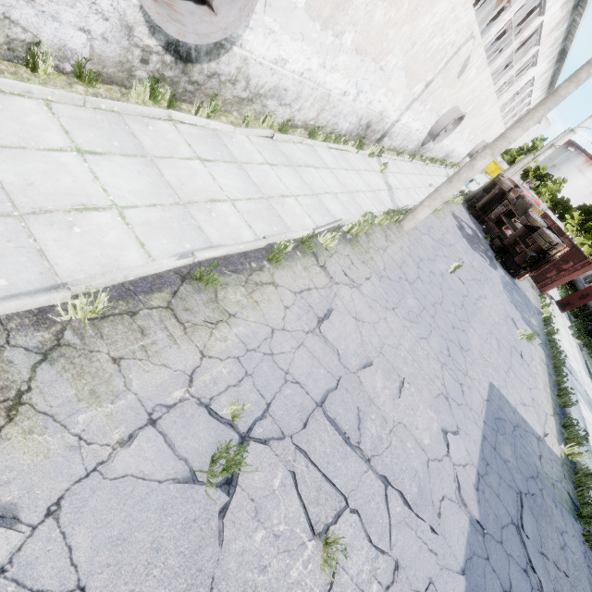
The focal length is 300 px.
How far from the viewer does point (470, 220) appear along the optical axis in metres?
19.6

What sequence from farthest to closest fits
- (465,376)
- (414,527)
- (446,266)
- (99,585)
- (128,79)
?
(446,266) > (465,376) > (128,79) > (414,527) > (99,585)

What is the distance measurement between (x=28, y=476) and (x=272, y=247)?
4.20 m

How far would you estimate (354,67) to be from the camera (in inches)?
346

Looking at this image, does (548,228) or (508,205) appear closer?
(548,228)

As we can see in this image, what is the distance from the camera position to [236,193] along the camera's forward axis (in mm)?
5637

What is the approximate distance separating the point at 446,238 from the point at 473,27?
7.72m

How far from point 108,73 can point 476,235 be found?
19.3 m

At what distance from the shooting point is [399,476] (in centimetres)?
414

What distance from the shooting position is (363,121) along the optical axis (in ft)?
38.9

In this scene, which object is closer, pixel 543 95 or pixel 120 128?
pixel 120 128

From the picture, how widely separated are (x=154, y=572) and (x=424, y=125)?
20.0m

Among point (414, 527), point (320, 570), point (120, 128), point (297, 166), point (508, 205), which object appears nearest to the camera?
point (320, 570)

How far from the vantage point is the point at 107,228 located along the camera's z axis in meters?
3.65

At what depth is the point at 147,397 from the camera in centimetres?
290

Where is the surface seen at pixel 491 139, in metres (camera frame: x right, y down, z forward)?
(22.08, -17.69, 33.41)

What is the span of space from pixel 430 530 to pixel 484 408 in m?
3.88

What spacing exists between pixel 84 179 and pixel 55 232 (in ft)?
3.20

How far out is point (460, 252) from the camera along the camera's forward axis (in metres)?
13.4

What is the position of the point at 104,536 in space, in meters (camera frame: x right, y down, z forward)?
(-1.45, 1.81, 2.23)

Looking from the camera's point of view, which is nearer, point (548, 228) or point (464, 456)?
point (464, 456)

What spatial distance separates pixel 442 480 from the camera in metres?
4.70

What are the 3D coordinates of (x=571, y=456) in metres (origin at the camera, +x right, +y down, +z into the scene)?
(7.47, 4.36, 8.04)
